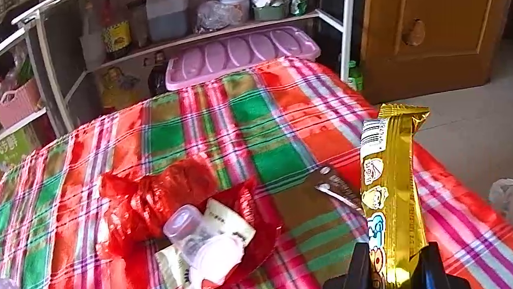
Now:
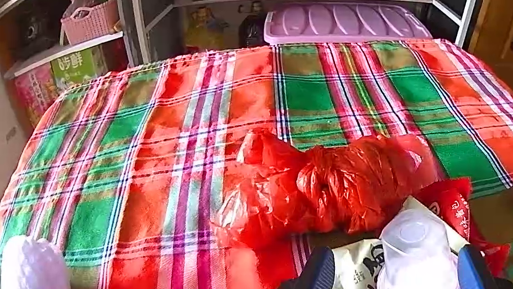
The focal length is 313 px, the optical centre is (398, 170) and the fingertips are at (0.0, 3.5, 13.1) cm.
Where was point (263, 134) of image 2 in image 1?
[106, 175]
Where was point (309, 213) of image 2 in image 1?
[141, 223]
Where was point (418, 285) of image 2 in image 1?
[208, 264]
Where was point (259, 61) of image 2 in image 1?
[133, 118]
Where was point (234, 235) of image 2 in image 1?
[106, 248]
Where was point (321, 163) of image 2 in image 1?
[143, 187]
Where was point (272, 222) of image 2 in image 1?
[122, 233]
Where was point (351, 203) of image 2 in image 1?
[163, 211]
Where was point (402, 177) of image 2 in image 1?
[198, 185]
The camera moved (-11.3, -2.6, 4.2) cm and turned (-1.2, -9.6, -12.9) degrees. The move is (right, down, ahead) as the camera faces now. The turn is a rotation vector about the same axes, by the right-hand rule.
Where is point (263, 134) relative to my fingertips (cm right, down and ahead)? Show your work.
In image 1: (106, 175)
Lens distortion: too large to triangulate
Estimated depth ≈ 14.1 cm
Right of the camera ≈ -6.6 cm
Down from the camera ≈ -1.8 cm
Offset = (right, down, depth) − fingertips = (-6.6, -1.8, 14.1) − (0.0, 3.5, 13.1) = (-6.6, -5.3, 1.0) cm
Is that point where the fingertips would close? no
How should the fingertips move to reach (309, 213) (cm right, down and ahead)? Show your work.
In image 1: (141, 223)
Lens distortion: too large to triangulate
Estimated depth ≈ 15.3 cm
Right of the camera = (x − centre x) × depth ÷ focal length = (309 − 398) × 15.3 ÷ 313 = -4.4 cm
Down from the camera = (y − centre y) × depth ÷ focal length = (213 − 170) × 15.3 ÷ 313 = 2.1 cm
Offset = (right, down, depth) − fingertips = (-4.4, 2.1, 15.3) − (0.0, 3.5, 13.1) = (-4.4, -1.4, 2.2) cm
Is that point where the fingertips would close? no
